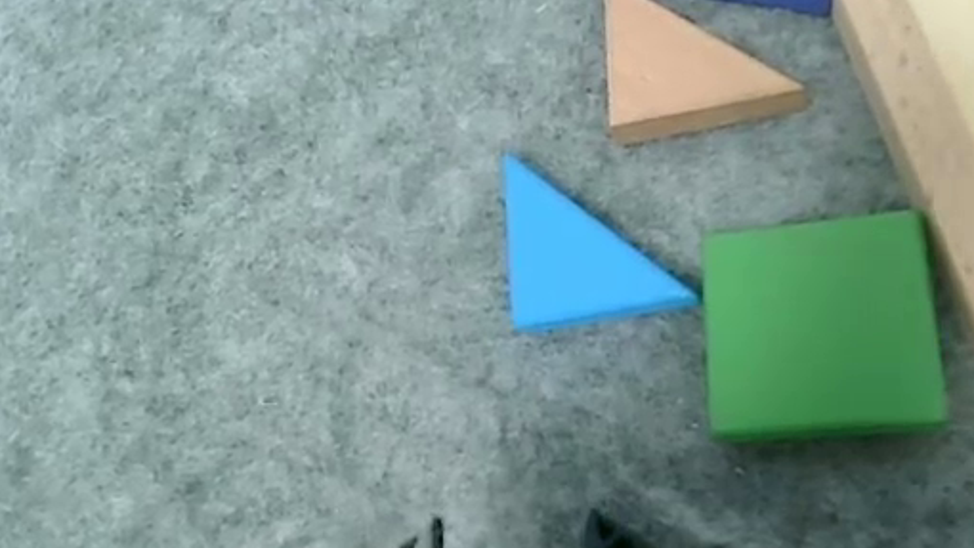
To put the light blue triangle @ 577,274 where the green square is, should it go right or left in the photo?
right

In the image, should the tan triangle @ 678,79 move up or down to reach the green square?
down

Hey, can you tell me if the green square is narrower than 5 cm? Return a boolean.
true

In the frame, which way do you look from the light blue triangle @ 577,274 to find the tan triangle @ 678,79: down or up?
up

